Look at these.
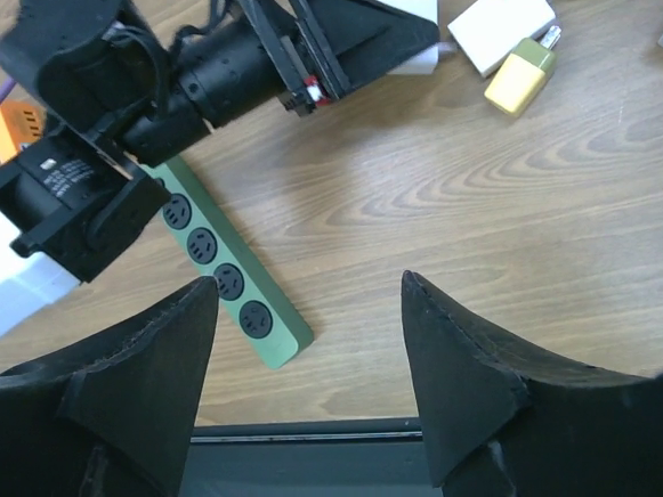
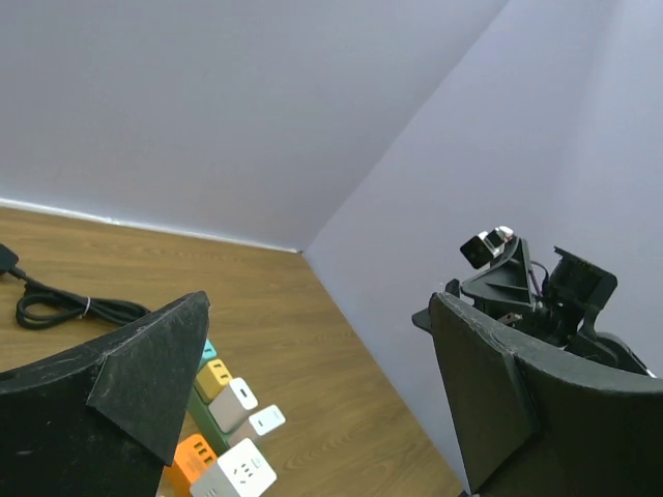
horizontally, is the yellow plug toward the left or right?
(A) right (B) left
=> (B) left
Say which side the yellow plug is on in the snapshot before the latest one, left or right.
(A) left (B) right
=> (B) right
